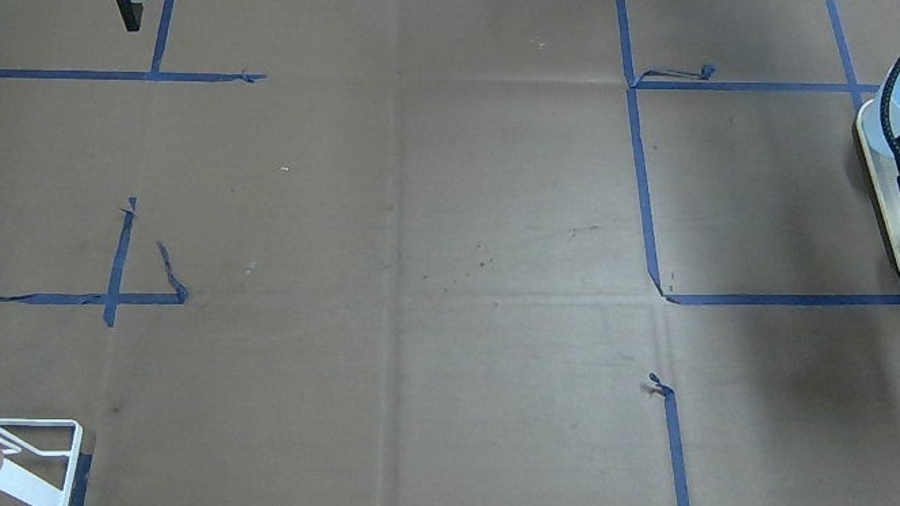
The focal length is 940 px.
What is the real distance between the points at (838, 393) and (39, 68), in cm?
82.7
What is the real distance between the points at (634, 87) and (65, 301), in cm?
58.5
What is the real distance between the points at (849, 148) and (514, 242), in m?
0.36
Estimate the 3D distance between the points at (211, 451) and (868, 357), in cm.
57.9
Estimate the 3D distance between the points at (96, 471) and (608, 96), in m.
0.59
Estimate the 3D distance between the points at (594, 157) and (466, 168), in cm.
12.9
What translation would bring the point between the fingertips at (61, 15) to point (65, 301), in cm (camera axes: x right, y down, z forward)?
-9.5, 21.8, 22.8
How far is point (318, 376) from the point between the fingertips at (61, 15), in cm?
36.9
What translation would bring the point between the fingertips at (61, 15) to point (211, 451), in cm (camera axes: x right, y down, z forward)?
4.9, 33.4, 17.2
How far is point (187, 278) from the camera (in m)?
0.85
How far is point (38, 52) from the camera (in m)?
0.97
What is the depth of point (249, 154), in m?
0.92
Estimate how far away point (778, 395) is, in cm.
82.8
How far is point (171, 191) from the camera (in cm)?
89.8
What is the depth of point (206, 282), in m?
0.86
